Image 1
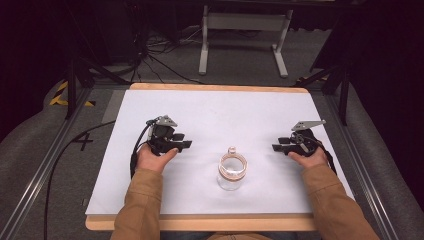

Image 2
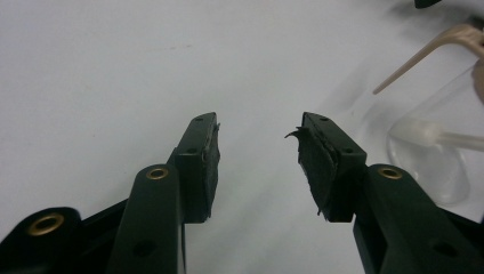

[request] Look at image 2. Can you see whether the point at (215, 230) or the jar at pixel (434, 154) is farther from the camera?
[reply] jar at pixel (434, 154)
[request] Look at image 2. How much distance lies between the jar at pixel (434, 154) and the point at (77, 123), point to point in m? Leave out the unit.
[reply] 0.28
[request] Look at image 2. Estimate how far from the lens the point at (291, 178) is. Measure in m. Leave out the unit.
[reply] 0.18
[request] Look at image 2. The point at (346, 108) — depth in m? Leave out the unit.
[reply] 0.22
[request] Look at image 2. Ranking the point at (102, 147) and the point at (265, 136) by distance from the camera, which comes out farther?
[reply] point at (265, 136)
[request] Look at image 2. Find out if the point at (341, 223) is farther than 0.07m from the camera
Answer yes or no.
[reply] Yes
